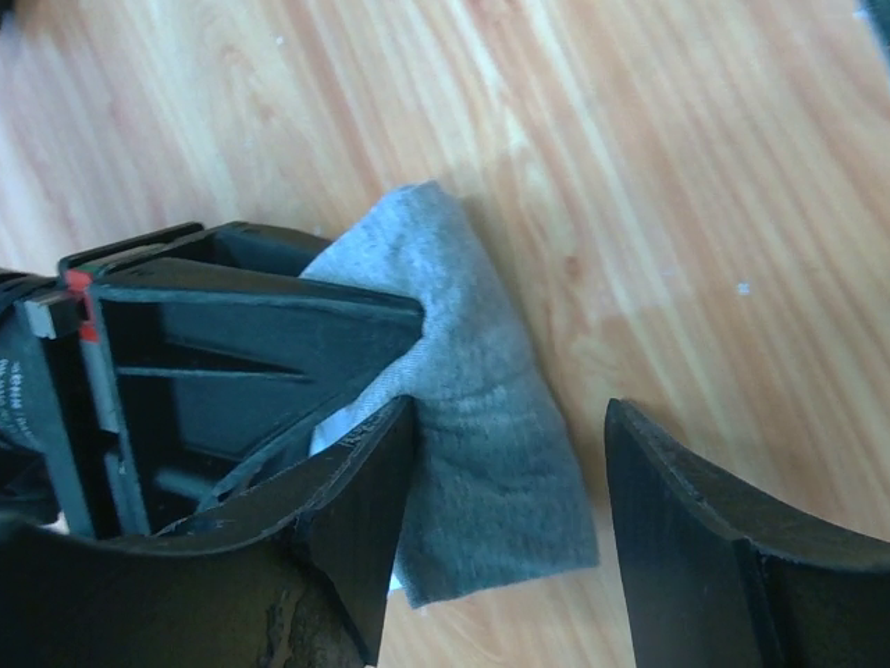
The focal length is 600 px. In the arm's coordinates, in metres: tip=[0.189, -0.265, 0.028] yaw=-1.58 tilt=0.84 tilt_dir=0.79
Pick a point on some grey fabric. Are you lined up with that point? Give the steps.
Grey fabric: pixel (498, 529)
Going straight down, the gripper lands at: (510, 410)
Error right in the image ~ 0.002 m
Error up in the image ~ -0.030 m
Image right, in the arm's axes = (cos(yaw), sin(yaw)) = (cos(-1.58), sin(-1.58)) = (-0.009, -1.000)
Image up, in the arm's axes = (-sin(yaw), cos(yaw)) = (1.000, -0.009)
Move = error right * image right + error up * image up = 0.002 * (-0.009, -1.000) + (-0.030) * (1.000, -0.009) = (-0.030, -0.002) m
Target = tip + move = (0.189, -0.265) + (-0.030, -0.002) = (0.159, -0.267) m
Length of the move = sqrt((-0.030)**2 + (-0.002)**2) = 0.030 m
Lined up (within 0.02 m)? 0.030 >= 0.02, so no
